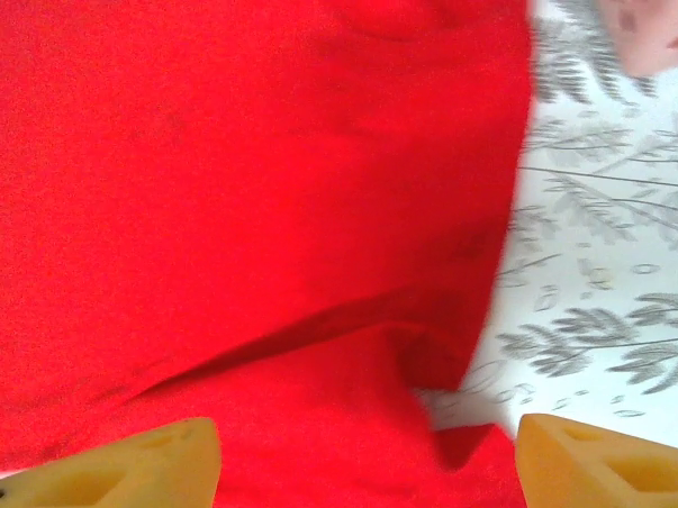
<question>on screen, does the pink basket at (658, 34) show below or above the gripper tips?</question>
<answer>above</answer>
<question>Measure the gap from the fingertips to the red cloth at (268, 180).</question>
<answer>16.4 cm</answer>
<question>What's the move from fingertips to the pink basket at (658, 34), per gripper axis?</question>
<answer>right 10.8 cm, then up 8.3 cm, then forward 11.0 cm</answer>
